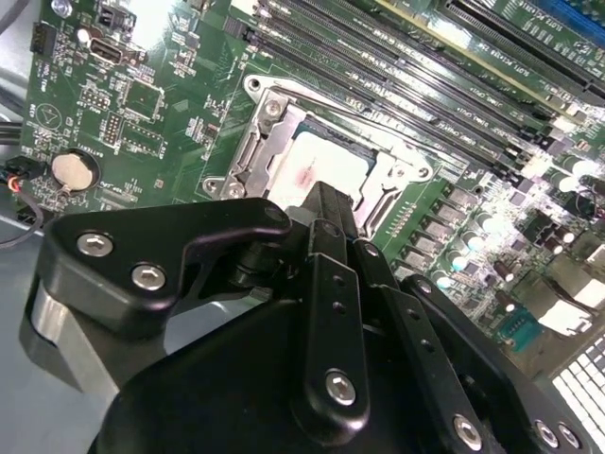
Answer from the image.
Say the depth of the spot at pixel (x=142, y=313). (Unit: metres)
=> 0.068 m
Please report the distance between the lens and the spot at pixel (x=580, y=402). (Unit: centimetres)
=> 19.0 cm
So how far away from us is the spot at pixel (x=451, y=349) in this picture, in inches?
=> 4.2 in
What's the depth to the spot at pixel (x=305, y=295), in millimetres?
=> 90 mm
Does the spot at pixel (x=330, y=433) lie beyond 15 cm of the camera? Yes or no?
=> no
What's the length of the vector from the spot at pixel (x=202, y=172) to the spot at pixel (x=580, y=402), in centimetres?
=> 22.8 cm
